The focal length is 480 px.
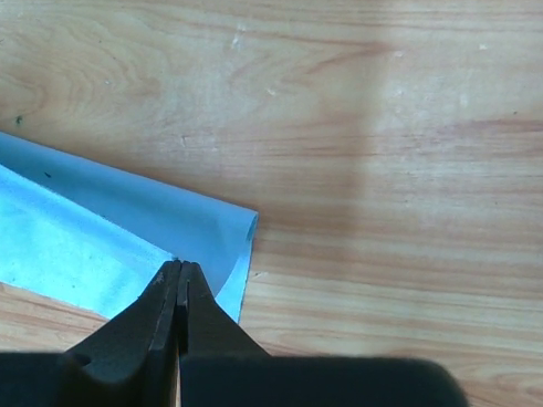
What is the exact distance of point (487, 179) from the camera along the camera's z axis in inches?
6.51

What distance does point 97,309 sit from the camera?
20.3 centimetres

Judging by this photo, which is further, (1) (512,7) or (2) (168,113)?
(2) (168,113)

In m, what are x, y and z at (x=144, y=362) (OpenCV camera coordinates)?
(-0.020, 0.025, 0.072)

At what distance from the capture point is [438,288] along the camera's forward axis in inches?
6.99

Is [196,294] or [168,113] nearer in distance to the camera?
[196,294]

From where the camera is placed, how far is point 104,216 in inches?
7.17

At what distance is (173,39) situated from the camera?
0.168 m

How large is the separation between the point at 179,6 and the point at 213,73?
26mm

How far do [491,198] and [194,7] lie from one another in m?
0.119

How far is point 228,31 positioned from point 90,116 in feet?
0.211

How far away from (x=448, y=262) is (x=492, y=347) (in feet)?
0.117

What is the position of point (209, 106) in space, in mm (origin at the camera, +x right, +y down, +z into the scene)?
(-23, -35, 173)

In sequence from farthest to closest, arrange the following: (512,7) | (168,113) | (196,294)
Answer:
(168,113), (512,7), (196,294)

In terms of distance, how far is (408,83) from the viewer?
6.34 inches

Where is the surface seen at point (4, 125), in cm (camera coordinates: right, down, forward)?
(-11.3, -3.4, 18.9)

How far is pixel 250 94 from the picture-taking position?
170 millimetres

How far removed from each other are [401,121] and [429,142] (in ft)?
0.037

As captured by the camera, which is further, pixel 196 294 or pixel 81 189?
pixel 81 189

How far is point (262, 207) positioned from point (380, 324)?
0.205 ft

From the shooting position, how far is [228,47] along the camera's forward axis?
0.166 metres

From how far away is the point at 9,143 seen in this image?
0.185m

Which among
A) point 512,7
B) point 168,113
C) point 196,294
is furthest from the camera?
point 168,113
